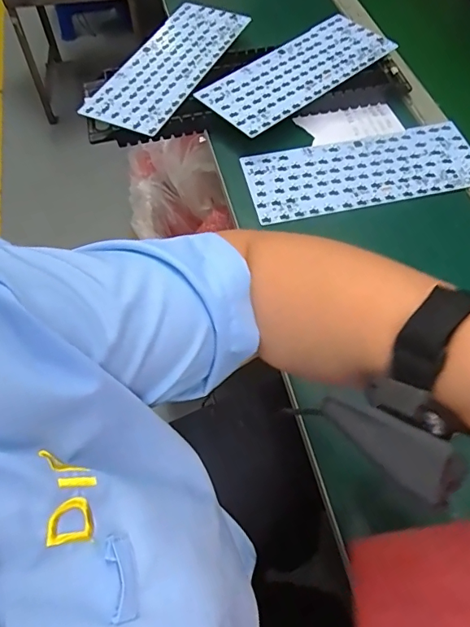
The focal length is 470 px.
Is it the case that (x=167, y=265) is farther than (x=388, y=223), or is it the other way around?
(x=388, y=223)

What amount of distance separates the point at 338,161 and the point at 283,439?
37.2 cm

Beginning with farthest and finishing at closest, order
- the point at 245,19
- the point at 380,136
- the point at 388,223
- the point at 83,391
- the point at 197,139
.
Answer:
the point at 197,139, the point at 245,19, the point at 380,136, the point at 388,223, the point at 83,391

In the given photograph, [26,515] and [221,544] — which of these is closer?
[26,515]

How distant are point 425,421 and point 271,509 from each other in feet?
1.415

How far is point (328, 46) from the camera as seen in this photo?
0.696 meters

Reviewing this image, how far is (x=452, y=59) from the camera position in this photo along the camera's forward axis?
4.220 ft

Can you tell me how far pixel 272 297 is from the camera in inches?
12.52

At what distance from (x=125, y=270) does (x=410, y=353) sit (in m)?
0.156

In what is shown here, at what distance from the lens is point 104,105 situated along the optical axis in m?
0.643

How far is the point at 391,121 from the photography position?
66.4 cm

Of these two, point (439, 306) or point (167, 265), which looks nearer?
point (439, 306)

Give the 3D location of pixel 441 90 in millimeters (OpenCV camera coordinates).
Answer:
(598, -644, 1310)

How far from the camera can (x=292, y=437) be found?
24.12 inches

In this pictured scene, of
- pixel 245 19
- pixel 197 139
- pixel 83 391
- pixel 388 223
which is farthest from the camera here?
pixel 197 139

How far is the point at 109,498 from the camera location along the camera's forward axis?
0.228 meters

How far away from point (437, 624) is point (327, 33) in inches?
29.57

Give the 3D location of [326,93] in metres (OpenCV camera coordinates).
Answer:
(0.130, -0.314, 0.650)

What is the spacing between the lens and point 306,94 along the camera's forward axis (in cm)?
64.1

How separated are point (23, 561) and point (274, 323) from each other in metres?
0.188

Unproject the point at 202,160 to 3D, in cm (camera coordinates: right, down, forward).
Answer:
(-7.0, -33.9, 102.3)

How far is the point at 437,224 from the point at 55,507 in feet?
1.729

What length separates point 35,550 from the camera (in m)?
0.197
